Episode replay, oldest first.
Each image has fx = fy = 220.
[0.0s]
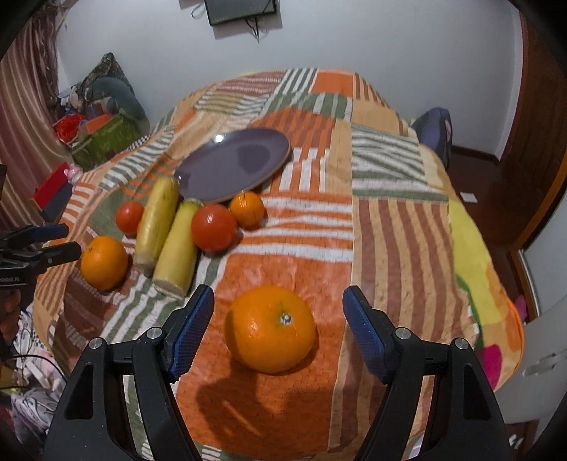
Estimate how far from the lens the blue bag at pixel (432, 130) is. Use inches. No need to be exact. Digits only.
38
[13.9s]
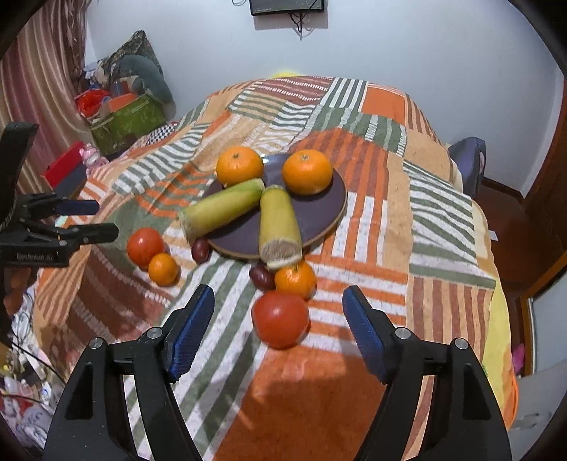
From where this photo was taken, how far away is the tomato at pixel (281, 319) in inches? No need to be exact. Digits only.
6
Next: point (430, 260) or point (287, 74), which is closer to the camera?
point (430, 260)
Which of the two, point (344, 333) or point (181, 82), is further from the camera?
point (181, 82)
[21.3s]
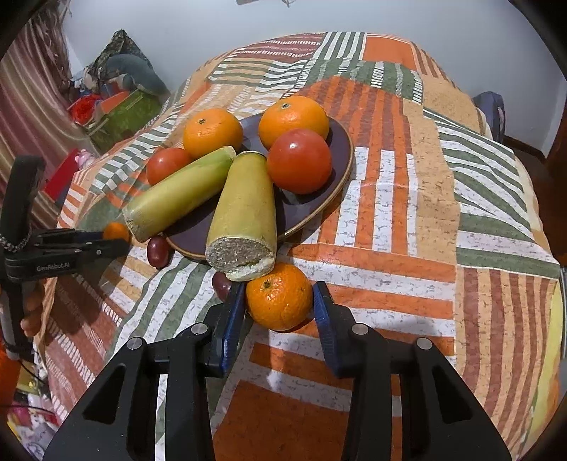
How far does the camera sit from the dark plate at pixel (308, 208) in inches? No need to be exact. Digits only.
6
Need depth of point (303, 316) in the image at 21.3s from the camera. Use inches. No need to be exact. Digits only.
4
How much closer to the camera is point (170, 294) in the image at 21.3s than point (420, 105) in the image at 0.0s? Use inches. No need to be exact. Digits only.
36
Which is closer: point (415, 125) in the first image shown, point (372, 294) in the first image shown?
point (372, 294) in the first image shown
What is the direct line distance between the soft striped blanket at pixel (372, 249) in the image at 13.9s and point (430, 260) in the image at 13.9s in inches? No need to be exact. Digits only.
3
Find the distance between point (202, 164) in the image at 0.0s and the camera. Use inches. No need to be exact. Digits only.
14
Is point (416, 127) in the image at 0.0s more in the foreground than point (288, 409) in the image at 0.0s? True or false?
false
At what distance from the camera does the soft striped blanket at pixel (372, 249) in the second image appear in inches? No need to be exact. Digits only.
9
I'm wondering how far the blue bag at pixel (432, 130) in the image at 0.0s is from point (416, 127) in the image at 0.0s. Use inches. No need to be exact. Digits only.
5
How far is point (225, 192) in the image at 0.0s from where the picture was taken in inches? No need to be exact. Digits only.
11
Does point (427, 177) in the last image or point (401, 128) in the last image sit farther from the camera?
point (401, 128) in the last image
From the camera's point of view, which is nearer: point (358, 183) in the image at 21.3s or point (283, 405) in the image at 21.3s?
point (283, 405) in the image at 21.3s
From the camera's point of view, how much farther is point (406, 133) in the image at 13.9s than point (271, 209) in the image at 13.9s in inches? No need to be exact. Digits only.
6
